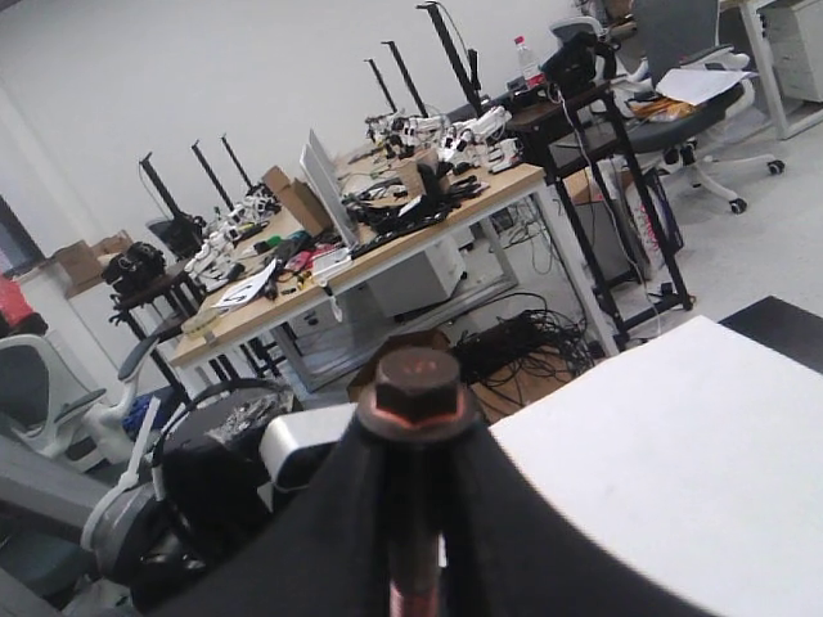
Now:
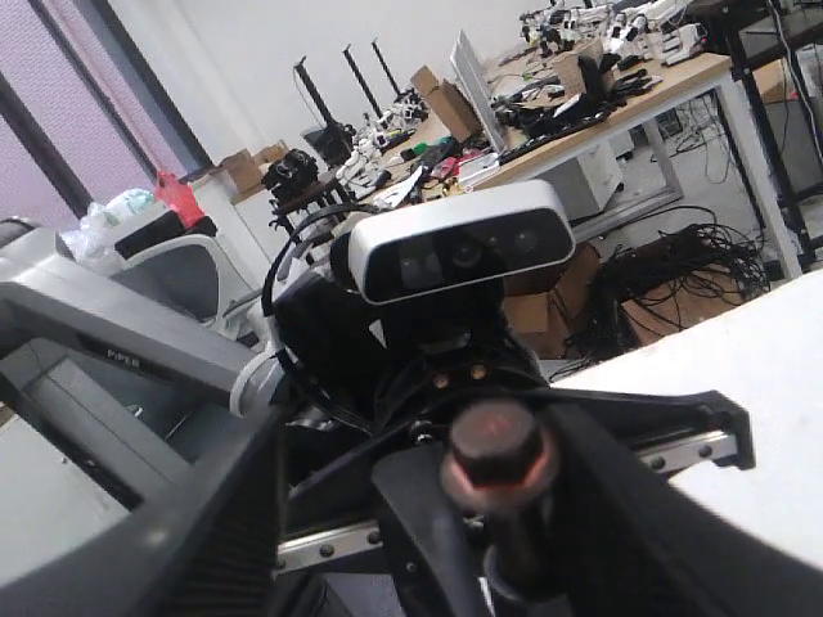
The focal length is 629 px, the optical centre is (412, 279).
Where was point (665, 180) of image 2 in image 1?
[502, 269]
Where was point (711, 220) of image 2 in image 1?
[542, 305]
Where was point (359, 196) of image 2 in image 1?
[210, 288]
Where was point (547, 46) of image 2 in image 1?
[391, 149]
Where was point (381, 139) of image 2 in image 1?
[233, 233]
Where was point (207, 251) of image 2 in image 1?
[36, 351]
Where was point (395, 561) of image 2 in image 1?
moved
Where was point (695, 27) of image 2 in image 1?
[513, 141]
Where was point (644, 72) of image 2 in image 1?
[474, 178]
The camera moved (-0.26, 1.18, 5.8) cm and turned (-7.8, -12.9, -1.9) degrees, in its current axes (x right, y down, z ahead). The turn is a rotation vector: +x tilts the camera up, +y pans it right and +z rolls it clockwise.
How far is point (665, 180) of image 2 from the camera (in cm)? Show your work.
Same point in image 1: (502, 269)
Lens distortion: small
Without the rotation = (502, 269) rotated by (7.8, 12.9, 1.9) degrees = (658, 185)
Shift in x = 658 - 665 = -7 px, too small to triangulate
Estimated depth: about 292.0 cm
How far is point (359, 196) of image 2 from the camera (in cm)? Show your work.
Same point in image 1: (210, 288)
Lens distortion: small
Without the rotation = (210, 288) rotated by (7.8, 12.9, 1.9) degrees = (358, 199)
Shift in y = 199 - 196 = 3 px, too small to triangulate
Estimated depth: about 241.9 cm
